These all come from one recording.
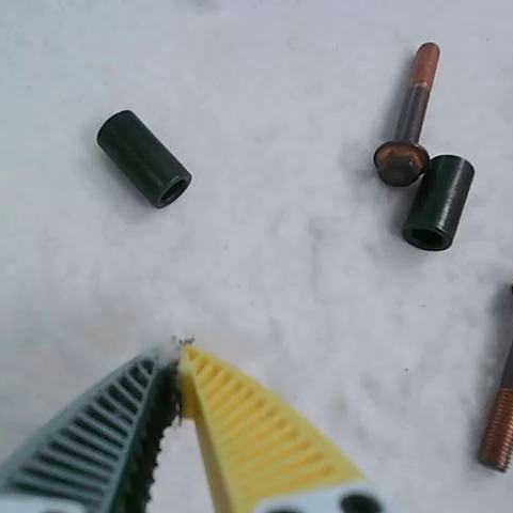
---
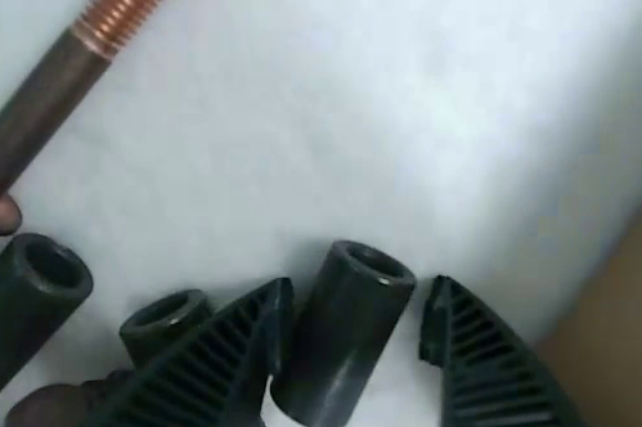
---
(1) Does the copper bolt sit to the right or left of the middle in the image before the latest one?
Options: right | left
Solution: right
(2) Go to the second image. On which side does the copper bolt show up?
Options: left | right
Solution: left
